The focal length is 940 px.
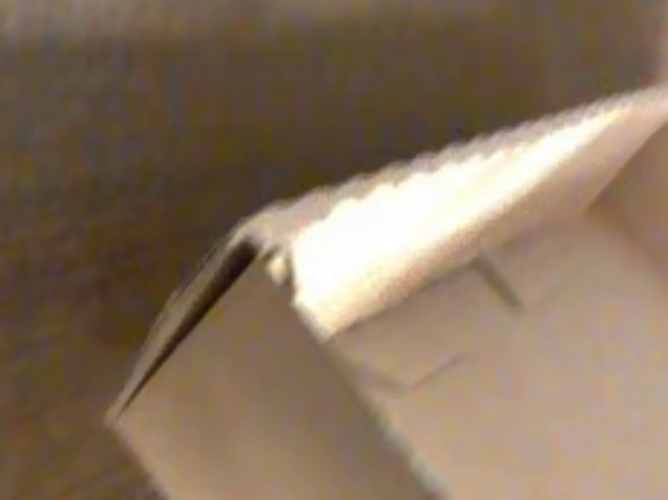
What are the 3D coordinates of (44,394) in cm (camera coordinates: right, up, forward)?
(-4.3, -2.1, 13.4)

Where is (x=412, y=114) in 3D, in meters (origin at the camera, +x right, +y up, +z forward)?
(0.017, 0.031, 0.220)

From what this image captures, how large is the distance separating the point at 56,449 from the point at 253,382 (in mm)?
37

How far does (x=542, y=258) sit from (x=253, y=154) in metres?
0.09

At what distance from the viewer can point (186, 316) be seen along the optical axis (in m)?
0.12

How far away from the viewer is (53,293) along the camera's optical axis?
0.13 m

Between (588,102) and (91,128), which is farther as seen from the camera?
(588,102)

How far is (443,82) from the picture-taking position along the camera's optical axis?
23.2 centimetres

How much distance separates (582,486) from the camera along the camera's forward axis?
0.19 metres

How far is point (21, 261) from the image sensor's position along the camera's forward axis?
0.424 ft

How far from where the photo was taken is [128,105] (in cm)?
14.6

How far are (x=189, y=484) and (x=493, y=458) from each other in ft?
0.23

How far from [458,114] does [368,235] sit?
103mm

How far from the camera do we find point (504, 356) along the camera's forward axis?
0.20 metres

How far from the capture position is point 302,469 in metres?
0.12

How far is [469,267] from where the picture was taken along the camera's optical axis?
0.705 ft

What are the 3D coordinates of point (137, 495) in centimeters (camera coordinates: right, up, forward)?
(-3.2, -4.0, 15.0)

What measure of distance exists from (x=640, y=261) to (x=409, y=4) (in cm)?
9.9

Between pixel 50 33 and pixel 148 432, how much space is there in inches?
2.33
